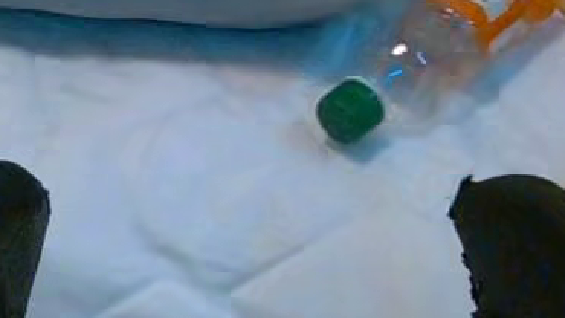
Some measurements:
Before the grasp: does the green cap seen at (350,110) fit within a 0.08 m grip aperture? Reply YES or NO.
YES
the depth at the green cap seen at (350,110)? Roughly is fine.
31 cm
